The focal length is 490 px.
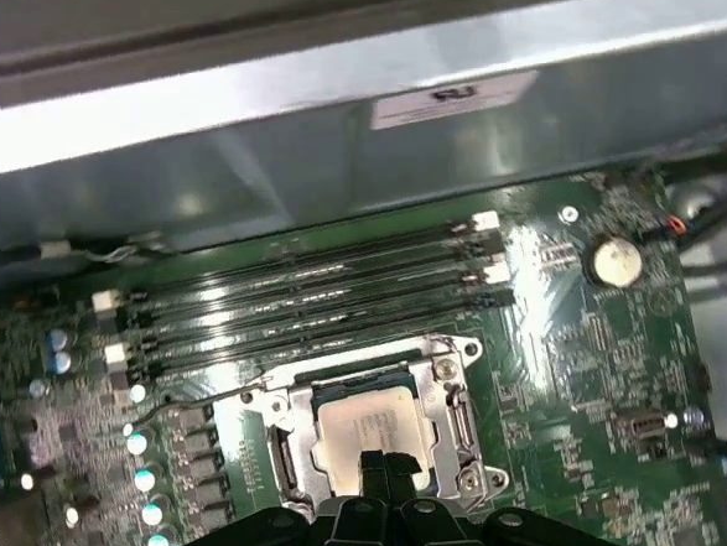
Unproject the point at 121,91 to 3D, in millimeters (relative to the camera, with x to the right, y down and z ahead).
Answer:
(-26, -20, 53)

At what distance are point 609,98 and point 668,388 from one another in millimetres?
146

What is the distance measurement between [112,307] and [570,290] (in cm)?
18.3

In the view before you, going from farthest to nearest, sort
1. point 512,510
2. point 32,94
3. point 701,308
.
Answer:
point 701,308, point 512,510, point 32,94

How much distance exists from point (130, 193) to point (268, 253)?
85 millimetres

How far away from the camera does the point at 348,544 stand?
93 mm

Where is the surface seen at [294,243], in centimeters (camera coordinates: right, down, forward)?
(-2.8, -1.2, 20.1)

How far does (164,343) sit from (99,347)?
27mm

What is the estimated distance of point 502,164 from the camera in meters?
0.17

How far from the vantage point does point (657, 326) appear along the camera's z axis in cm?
20.8

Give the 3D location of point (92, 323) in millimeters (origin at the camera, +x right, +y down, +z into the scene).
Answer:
(-111, 21, 198)

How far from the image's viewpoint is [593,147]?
0.18 meters

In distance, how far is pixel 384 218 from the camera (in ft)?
0.66

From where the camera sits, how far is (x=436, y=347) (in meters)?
0.20

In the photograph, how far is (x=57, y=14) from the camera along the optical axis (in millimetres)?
52

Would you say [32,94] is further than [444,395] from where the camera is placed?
No

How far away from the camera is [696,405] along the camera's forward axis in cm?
20.7

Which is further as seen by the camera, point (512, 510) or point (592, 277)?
point (592, 277)

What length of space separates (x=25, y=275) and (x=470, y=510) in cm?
19.6

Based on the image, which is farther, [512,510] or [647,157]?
[647,157]

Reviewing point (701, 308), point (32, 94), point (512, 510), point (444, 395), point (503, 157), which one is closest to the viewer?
point (32, 94)

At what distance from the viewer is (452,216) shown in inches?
8.01

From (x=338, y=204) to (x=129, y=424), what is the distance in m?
0.12
